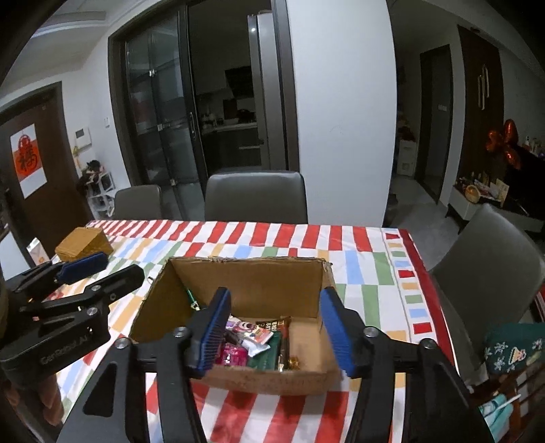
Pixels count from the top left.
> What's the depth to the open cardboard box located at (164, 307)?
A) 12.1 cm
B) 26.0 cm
B)
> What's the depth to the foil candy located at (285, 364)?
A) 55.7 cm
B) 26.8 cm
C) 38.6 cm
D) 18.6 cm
B)
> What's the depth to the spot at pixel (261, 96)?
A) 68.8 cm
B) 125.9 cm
B)
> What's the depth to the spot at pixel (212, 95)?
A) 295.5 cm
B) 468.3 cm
A)
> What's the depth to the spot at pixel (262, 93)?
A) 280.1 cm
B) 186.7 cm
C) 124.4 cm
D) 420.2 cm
C)
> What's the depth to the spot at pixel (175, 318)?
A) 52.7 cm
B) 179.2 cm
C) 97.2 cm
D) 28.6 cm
D)
